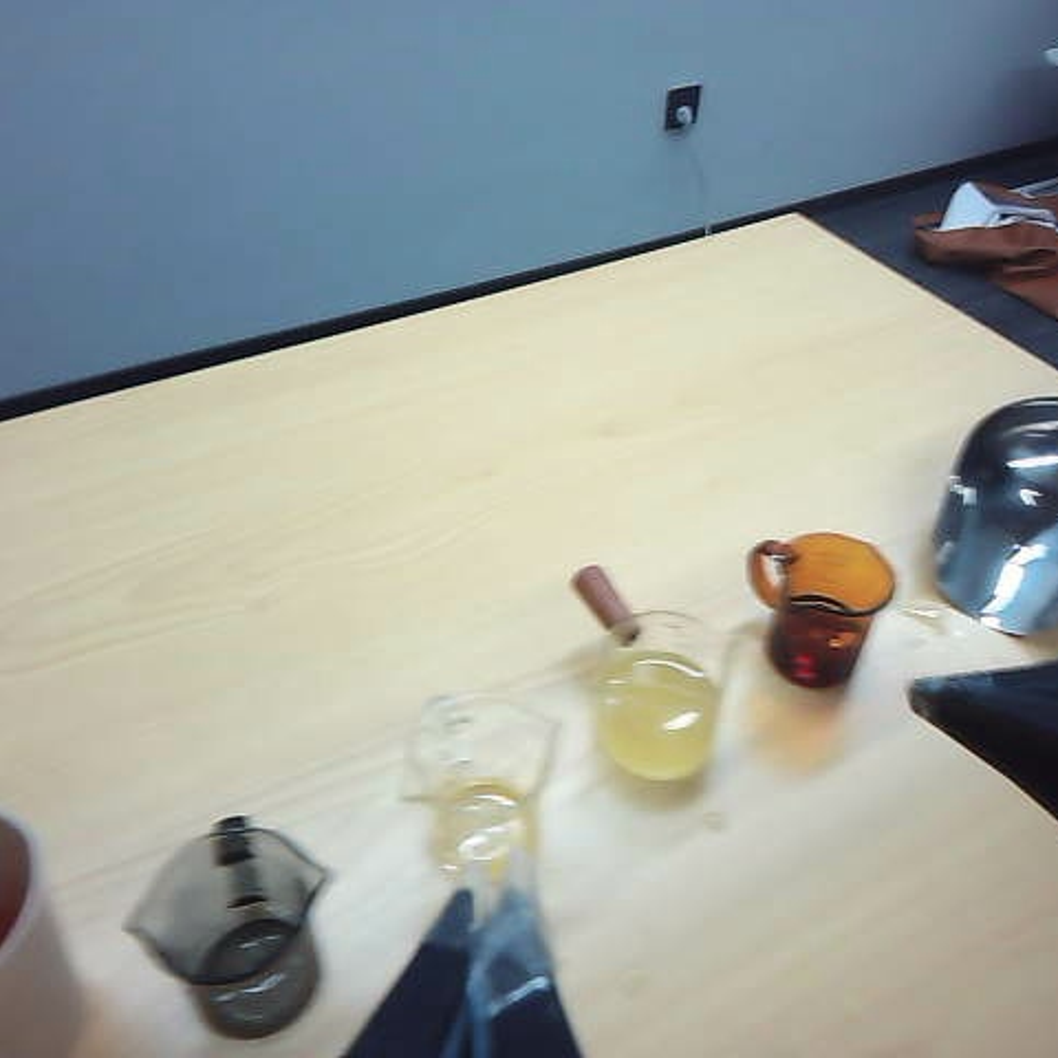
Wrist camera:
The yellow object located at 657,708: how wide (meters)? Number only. 0.057
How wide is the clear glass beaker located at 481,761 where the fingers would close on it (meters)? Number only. 0.062
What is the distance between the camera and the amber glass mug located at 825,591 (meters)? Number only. 0.507
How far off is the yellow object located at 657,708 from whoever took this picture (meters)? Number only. 0.485
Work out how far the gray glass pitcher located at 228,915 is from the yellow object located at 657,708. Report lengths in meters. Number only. 0.208
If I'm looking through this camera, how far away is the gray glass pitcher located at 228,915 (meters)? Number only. 0.403
